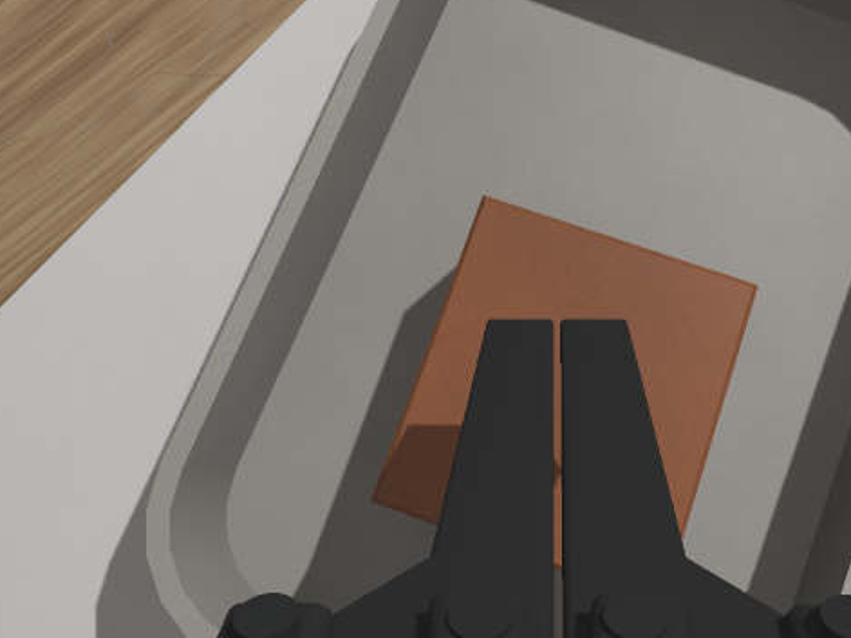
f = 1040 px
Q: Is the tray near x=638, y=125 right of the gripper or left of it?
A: Right.
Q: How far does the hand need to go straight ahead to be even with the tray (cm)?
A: 6.0 cm.
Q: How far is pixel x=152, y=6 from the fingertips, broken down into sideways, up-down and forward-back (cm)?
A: 7.4 cm to the left; 3.1 cm up; 7.7 cm forward.
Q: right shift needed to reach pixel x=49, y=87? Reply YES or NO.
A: NO.
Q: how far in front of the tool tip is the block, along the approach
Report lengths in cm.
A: 2.1 cm.
